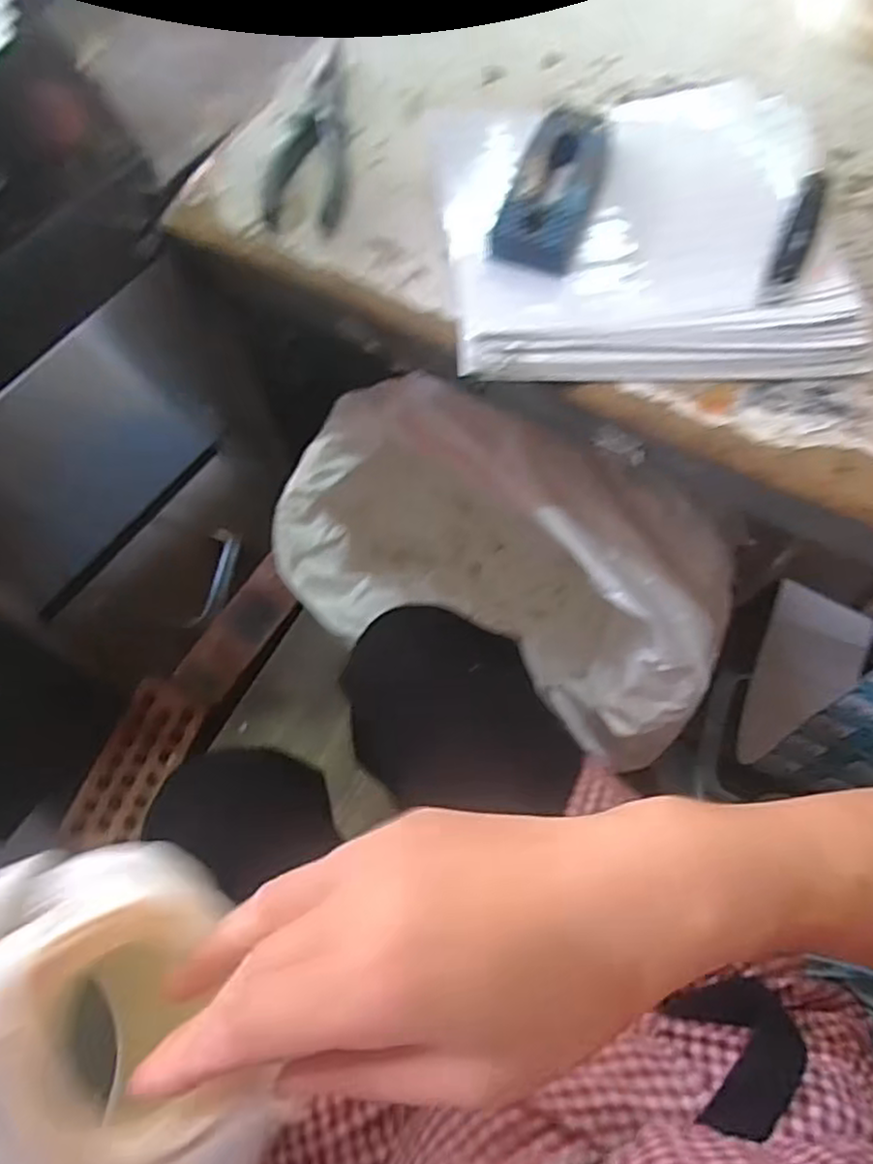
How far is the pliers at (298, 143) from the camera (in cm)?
50.6
